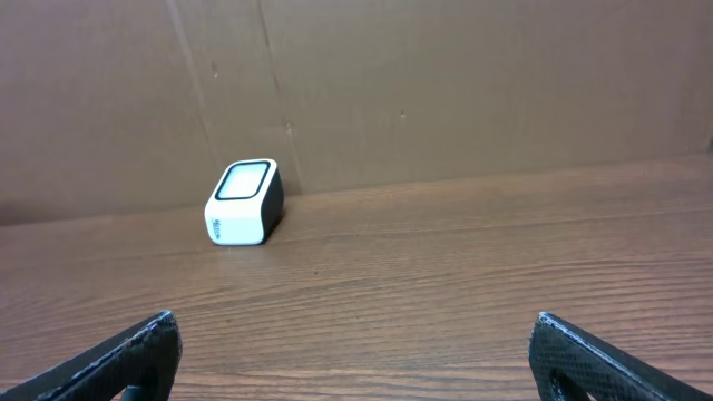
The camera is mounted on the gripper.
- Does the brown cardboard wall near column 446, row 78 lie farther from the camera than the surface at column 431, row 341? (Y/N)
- Y
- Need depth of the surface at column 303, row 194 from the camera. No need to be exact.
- 67 centimeters
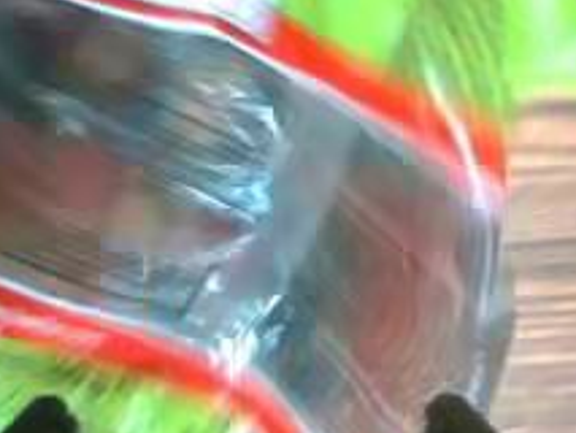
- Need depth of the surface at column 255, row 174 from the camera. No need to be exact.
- 17 centimeters
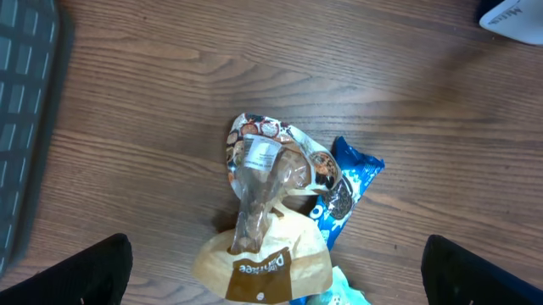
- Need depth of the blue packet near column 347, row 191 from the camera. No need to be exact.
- 30 centimeters
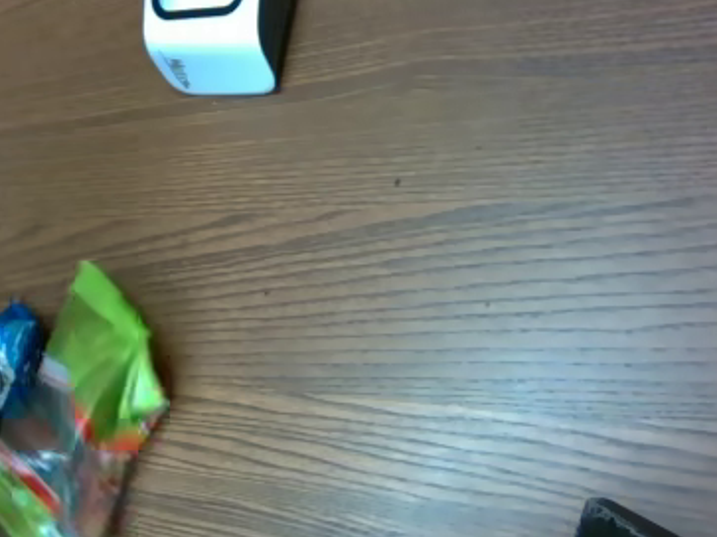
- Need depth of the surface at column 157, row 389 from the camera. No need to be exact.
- 40 centimeters
